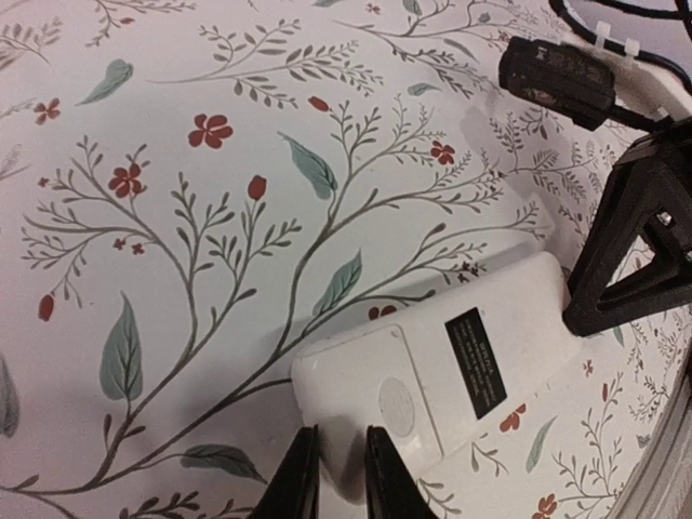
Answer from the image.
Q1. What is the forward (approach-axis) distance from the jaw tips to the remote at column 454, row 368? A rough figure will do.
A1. About 3 centimeters, forward only.

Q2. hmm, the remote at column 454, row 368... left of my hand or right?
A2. Right!

